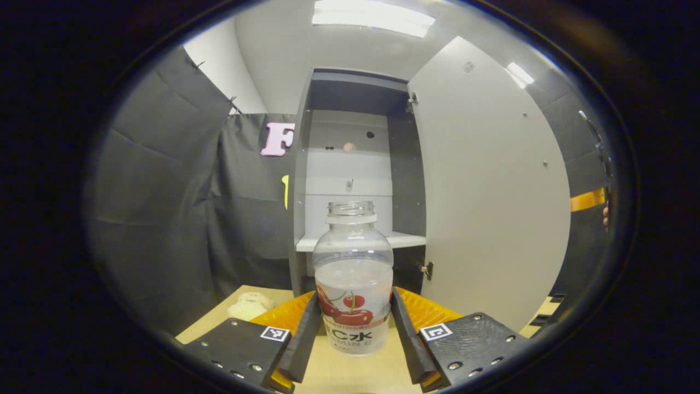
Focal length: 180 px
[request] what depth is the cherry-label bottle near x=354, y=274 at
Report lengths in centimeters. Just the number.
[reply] 10.2
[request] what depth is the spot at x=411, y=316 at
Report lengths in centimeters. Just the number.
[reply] 8.2
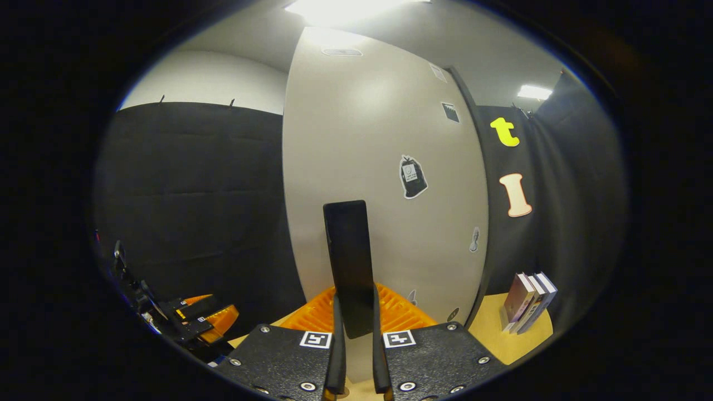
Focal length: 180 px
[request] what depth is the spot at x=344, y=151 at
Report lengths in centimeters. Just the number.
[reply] 17.0
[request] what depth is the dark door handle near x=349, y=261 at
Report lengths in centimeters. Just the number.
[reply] 13.5
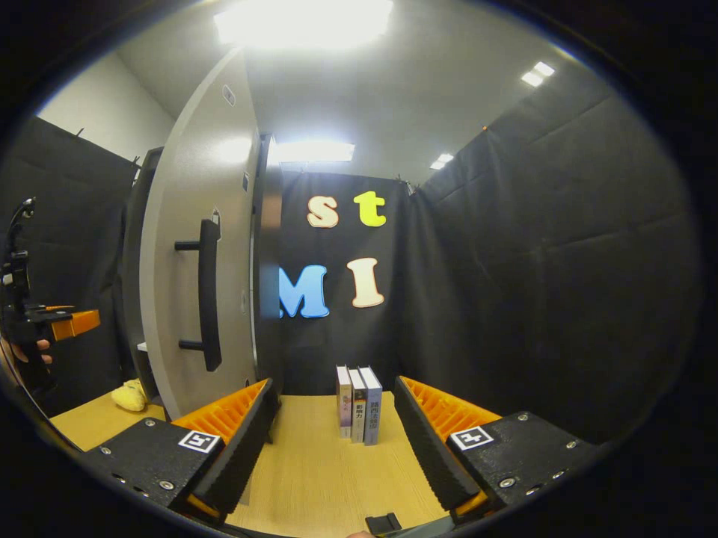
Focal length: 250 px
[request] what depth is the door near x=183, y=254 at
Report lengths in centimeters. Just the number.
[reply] 17.4
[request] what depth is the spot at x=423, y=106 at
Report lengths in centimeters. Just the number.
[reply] 183.0
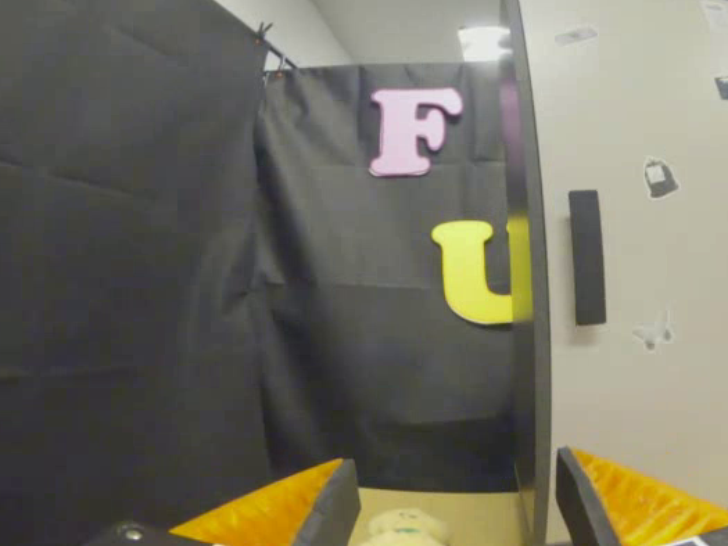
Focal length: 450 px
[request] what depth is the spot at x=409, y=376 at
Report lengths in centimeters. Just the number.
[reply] 81.7
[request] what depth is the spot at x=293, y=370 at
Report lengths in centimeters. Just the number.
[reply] 87.3
